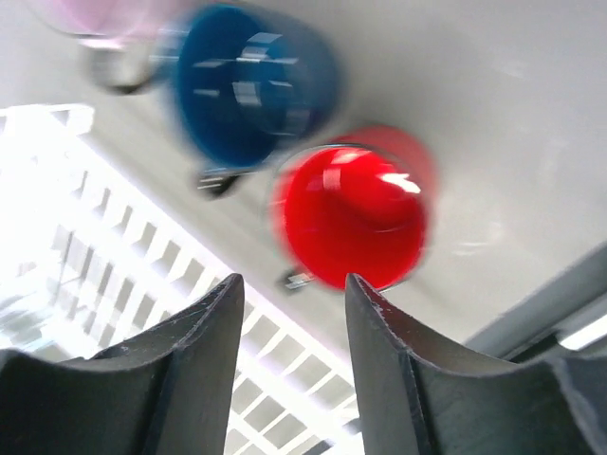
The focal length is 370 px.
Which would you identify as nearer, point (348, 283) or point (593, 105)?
point (348, 283)

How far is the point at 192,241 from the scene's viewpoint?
36.9cm

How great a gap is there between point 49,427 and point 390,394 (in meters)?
0.06

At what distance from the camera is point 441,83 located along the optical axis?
0.759ft

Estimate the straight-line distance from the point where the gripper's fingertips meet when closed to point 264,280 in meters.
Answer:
0.21

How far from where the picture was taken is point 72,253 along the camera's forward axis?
18.04 inches

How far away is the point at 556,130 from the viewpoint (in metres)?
0.22

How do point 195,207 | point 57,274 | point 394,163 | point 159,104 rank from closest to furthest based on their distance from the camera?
point 394,163 < point 159,104 < point 195,207 < point 57,274

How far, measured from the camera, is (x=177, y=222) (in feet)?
1.20

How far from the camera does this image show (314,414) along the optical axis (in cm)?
38.8

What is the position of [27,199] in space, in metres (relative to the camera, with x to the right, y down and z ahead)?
(-0.341, -0.038, 0.454)

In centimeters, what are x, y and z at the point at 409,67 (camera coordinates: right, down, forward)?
(6.7, -10.4, 23.5)

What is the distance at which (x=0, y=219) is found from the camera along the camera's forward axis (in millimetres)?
494

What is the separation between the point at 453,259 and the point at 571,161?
9.5 cm

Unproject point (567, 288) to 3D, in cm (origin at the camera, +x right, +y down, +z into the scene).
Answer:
(18.8, 4.1, 26.1)

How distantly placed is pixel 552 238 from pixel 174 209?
315 mm

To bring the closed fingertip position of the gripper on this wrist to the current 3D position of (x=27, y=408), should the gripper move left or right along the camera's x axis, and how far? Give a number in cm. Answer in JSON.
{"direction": "left", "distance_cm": 2.3}

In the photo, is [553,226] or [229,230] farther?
[229,230]

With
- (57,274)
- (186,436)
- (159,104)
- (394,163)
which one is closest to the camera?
(186,436)

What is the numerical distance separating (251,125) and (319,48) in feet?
0.23

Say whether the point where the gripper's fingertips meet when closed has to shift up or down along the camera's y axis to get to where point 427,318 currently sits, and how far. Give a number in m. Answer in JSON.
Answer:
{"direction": "down", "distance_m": 0.051}

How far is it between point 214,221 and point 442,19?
0.24 metres

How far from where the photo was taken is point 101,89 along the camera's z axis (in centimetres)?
34.2

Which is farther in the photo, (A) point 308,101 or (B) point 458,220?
(B) point 458,220

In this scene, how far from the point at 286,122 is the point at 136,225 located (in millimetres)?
215

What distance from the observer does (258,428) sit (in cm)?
44.5

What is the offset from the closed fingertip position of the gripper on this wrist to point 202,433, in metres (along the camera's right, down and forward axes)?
(-0.020, 0.027, -0.063)
